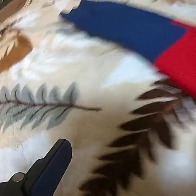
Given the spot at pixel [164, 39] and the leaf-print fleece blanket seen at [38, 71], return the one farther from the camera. The leaf-print fleece blanket seen at [38, 71].
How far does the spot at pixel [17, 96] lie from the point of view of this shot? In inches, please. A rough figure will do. Approx. 8 inches.
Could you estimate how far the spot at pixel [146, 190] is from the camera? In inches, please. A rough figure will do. Approx. 4 inches.
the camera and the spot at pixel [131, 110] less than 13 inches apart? Yes.
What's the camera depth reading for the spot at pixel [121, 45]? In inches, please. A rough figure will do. Approx. 7 inches.
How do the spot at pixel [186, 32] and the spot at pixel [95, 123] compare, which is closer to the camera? The spot at pixel [95, 123].
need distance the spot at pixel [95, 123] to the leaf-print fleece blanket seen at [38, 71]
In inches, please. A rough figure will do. Approx. 5 inches.
